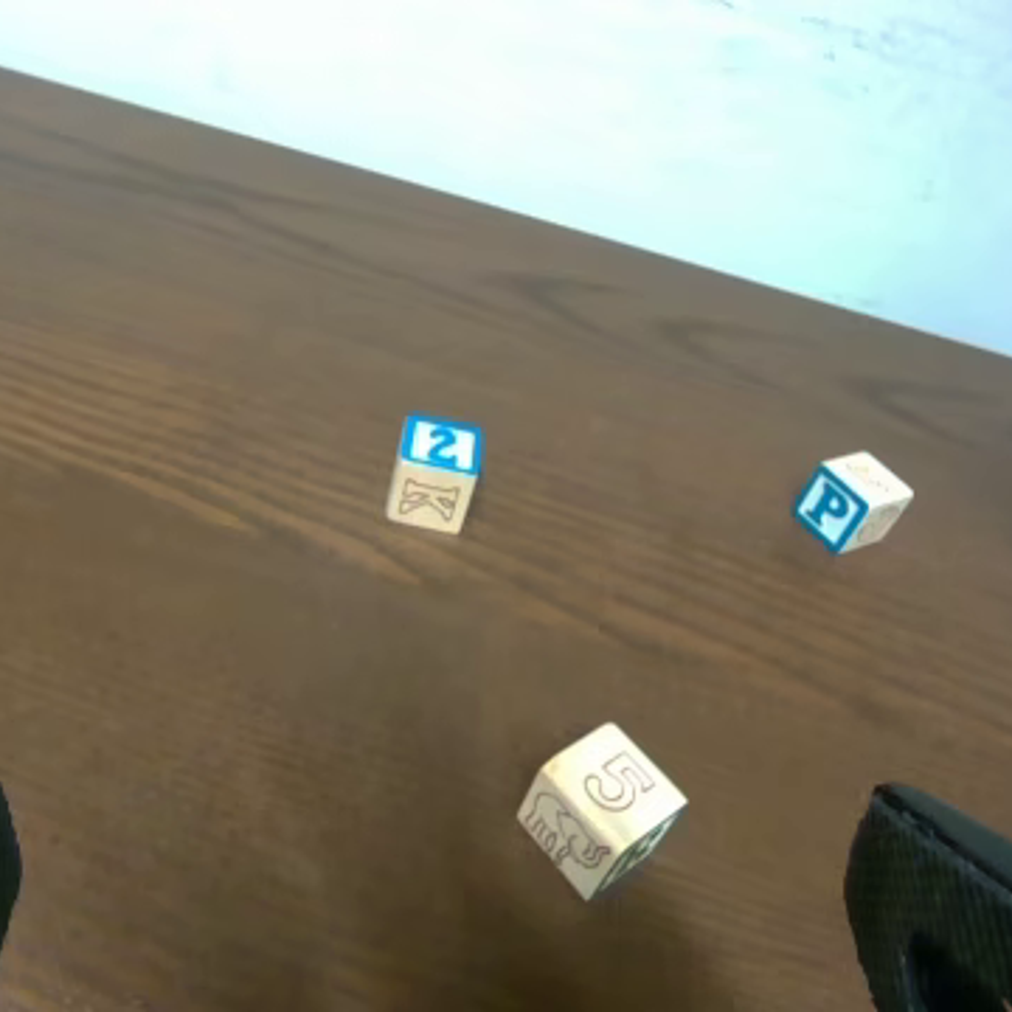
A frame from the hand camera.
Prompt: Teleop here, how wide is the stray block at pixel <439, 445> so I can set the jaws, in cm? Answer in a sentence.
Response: The stray block at pixel <439, 445> is approximately 2.8 cm in width.

